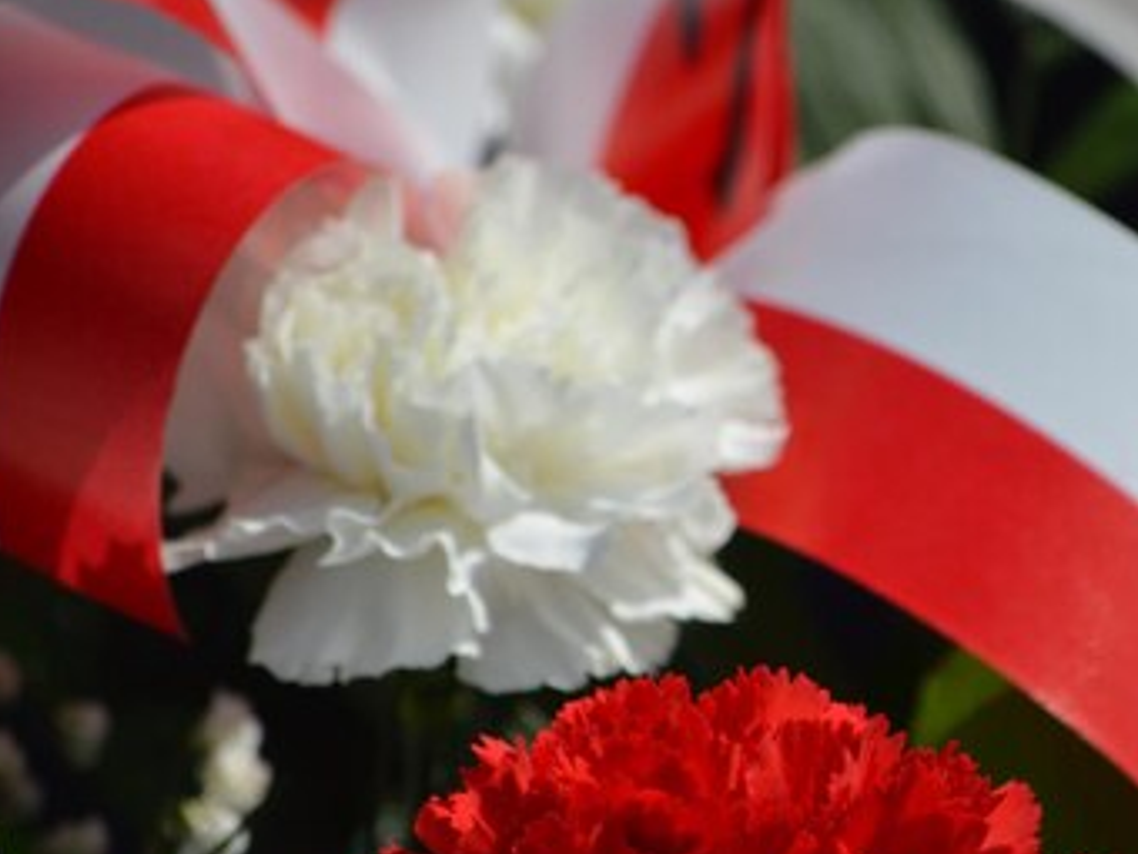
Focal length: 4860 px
Question: how wide the white flower cluster at (497, 440) is? [mm] Tell me briefly.
Answer: About 63 mm.

Question: If I drew a straight line from the white flower cluster at (497, 440) to the red and white ribbon at (1116, 504), how long would it be? [mm] Tell me briefly.
Answer: roughly 75 mm

